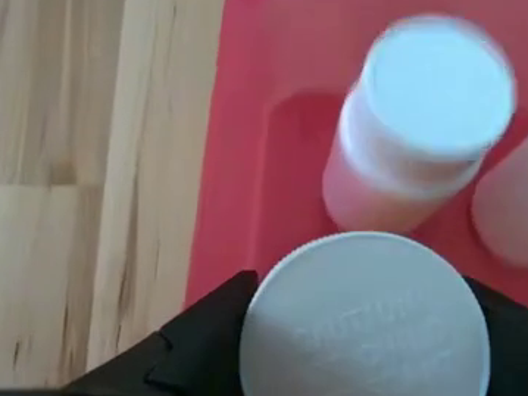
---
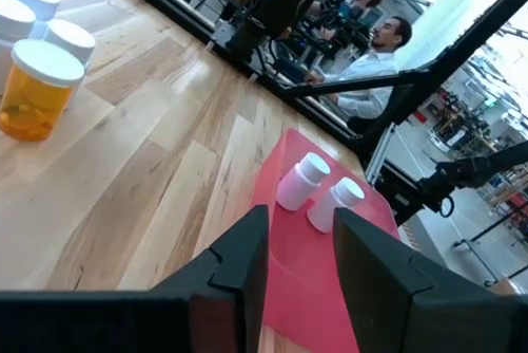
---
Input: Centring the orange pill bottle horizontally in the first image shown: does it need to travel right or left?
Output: Left
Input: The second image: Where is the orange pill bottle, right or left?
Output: Left
